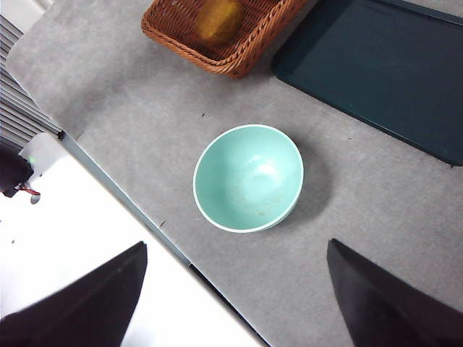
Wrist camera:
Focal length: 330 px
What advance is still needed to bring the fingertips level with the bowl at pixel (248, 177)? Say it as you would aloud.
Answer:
Twenty-six centimetres.
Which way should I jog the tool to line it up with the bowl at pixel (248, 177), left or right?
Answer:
Right.
